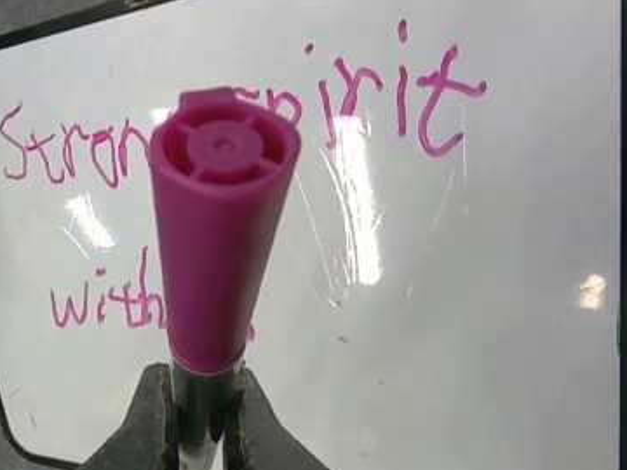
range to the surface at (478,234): 0.218 meters.
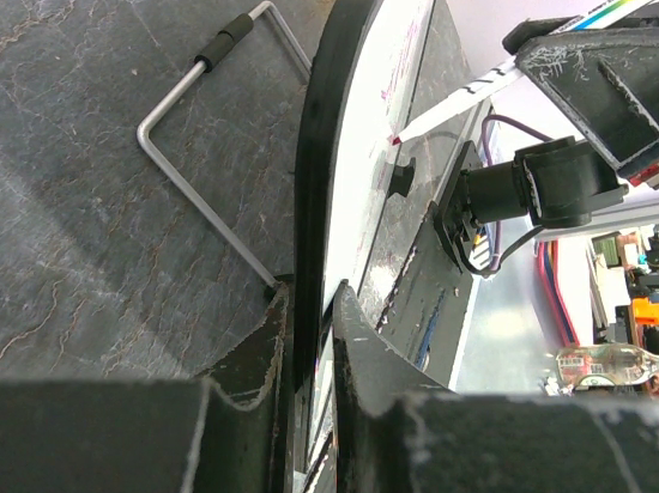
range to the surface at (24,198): 0.159 meters.
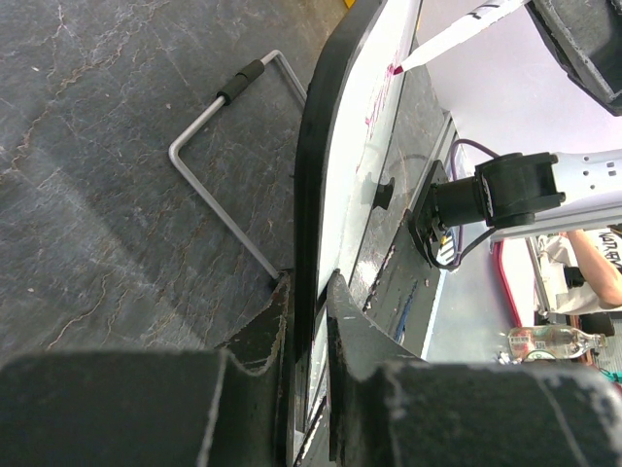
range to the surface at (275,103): 0.291 meters.
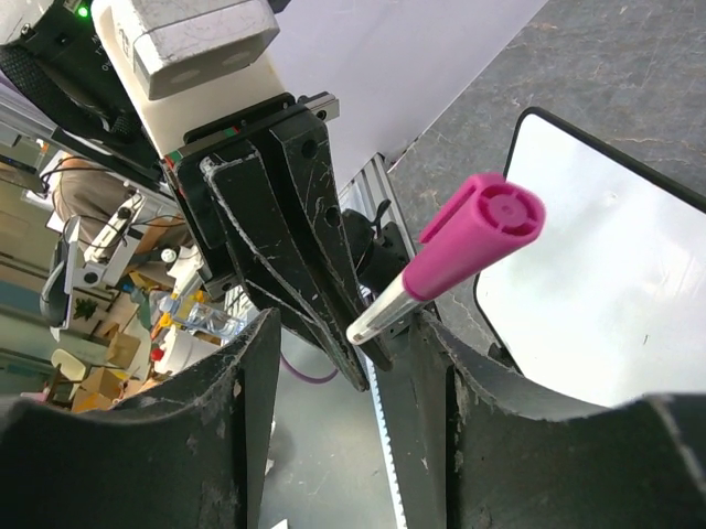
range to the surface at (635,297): 0.245 meters.
